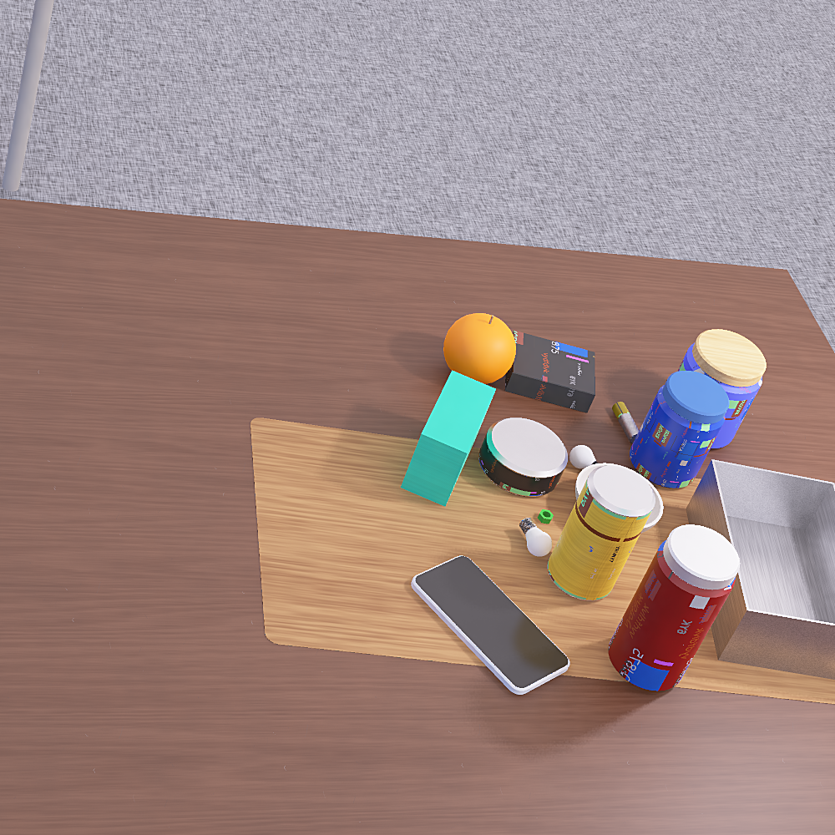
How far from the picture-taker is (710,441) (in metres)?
1.953

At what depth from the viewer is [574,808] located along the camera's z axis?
163.6 cm

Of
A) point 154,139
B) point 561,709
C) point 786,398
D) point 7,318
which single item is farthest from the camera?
point 154,139

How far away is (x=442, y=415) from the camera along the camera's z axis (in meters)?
1.858

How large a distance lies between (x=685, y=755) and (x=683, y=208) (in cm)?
220.6

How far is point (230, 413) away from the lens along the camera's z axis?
6.183ft

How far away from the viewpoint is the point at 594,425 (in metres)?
2.035

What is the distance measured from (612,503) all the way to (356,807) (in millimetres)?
376

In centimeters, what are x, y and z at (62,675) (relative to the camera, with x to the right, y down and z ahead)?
(-29.0, 21.1, 158.6)

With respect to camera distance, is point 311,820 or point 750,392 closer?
point 311,820

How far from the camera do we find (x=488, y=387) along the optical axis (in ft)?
6.268

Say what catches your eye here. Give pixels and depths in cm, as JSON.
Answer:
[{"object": "battery", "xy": [625, 421], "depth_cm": 203.5}, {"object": "bulb", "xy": [582, 457], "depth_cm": 195.7}]

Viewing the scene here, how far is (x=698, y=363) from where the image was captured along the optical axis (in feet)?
6.586

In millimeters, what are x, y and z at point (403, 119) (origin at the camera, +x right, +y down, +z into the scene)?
(-27, -574, 3737)

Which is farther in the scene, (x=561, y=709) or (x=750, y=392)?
(x=750, y=392)

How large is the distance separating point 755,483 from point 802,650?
204 millimetres

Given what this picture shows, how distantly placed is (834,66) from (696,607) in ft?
9.873

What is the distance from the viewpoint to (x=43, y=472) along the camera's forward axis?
1753 millimetres
